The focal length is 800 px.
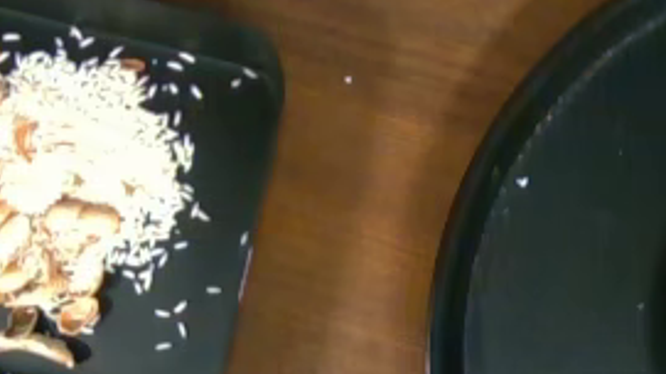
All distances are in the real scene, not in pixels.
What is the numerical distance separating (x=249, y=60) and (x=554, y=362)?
0.608ft

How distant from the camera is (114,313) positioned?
0.362 m

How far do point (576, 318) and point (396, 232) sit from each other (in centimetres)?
8.7

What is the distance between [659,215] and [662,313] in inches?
1.69

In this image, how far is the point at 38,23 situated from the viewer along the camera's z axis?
1.237 ft

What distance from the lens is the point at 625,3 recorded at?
0.331 meters

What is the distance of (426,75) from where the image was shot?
1.164 ft

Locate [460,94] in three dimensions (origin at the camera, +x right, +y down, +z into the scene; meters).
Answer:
(0.056, -0.040, 0.352)

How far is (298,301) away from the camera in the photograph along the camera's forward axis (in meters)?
0.353

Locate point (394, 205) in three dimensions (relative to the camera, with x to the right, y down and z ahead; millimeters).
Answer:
(28, 8, 351)

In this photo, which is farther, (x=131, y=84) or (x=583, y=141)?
(x=131, y=84)

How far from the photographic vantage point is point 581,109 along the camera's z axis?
0.341 m

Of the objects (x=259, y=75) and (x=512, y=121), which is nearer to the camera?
(x=512, y=121)

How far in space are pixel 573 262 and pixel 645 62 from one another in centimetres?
9.1

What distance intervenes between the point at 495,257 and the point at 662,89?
102 mm

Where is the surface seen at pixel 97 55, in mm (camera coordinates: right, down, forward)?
(-101, -56, 372)

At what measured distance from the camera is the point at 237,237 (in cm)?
35.9

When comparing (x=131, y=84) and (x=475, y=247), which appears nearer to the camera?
(x=475, y=247)

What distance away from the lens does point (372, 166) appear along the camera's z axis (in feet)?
1.162

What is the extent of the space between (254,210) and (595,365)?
0.538 ft

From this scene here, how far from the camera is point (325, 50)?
0.362m
